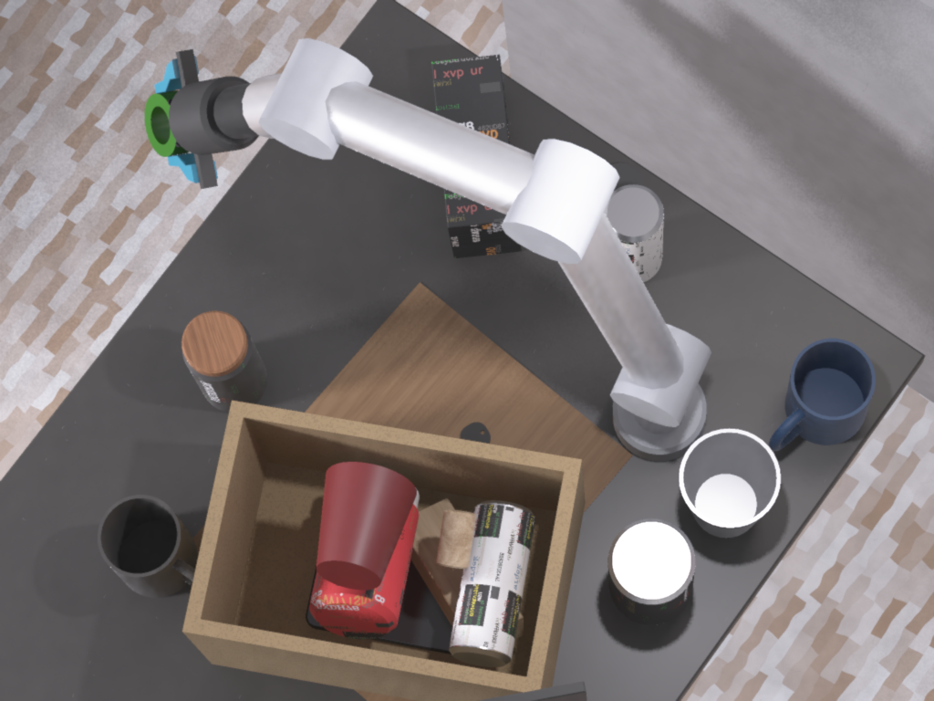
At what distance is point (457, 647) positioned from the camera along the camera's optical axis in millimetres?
2356

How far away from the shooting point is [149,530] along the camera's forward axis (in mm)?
2523

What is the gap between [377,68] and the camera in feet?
8.64

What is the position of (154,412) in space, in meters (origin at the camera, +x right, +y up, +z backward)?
(-0.284, -0.056, -2.557)

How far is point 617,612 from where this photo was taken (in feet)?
8.15

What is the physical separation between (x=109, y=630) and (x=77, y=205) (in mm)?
1028

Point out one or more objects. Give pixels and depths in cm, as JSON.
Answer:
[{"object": "cup", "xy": [361, 523], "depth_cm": 231.7}, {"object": "cylinder", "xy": [456, 538], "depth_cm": 236.4}]

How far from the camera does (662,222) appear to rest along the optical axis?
8.019 ft

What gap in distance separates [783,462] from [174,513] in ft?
1.78

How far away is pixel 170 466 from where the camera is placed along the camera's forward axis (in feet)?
8.34

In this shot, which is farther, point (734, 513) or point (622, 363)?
point (734, 513)

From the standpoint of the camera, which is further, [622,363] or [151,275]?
[151,275]

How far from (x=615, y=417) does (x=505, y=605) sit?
0.747 feet

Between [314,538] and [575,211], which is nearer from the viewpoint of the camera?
[575,211]

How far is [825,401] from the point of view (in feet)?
8.27

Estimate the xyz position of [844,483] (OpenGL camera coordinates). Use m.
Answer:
(0.440, -0.155, -3.284)

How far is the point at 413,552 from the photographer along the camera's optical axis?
2.46 m

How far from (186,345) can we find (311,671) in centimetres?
30.0
